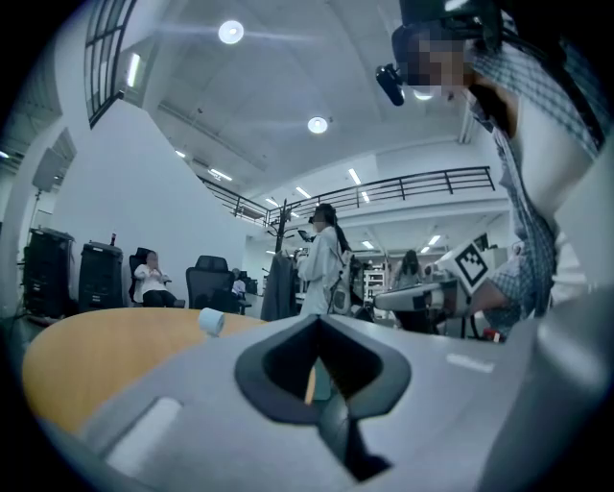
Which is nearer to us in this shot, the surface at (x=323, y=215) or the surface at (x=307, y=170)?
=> surface at (x=323, y=215)
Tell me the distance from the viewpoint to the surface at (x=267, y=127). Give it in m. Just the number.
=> 3.37
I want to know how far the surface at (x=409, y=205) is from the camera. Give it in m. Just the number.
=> 2.71
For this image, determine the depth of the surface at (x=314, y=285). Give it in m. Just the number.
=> 0.99
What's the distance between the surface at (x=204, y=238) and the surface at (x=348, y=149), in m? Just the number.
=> 4.36
